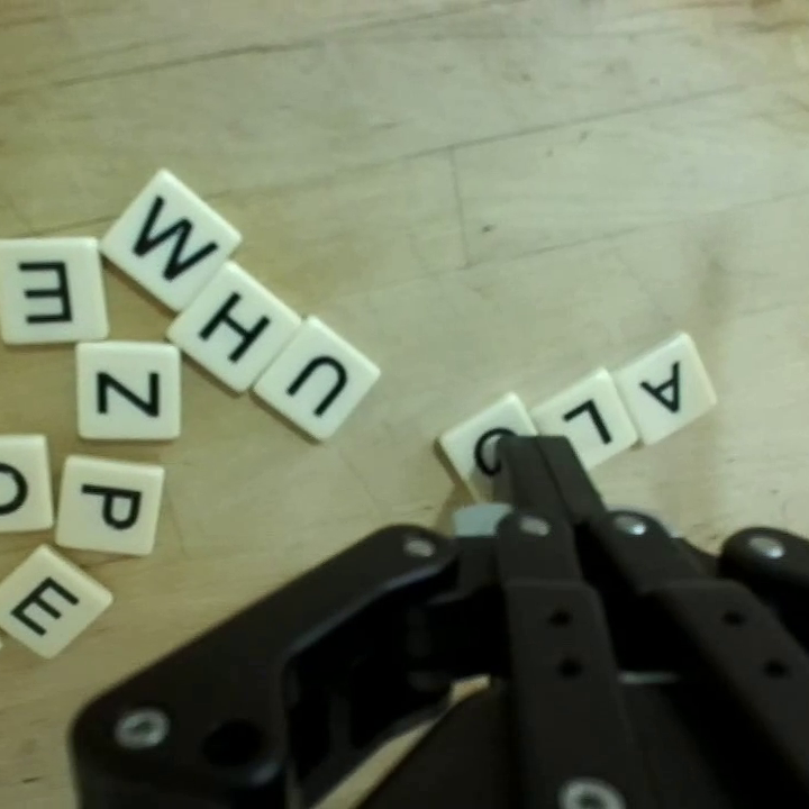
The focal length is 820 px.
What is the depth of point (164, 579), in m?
0.172
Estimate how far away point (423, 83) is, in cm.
15.3
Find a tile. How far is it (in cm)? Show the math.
Position in the image: (46, 276)
Edge pixels: (43, 238), (53, 342)
Apparent span = √((53 − 43)² + (342 − 238)²) = 104 px
Actual span ≈ 1.9 cm
Distance = focal length × actual span / apparent span = 820 × 1.9 / 104 = 15.0 cm
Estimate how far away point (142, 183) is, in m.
0.149
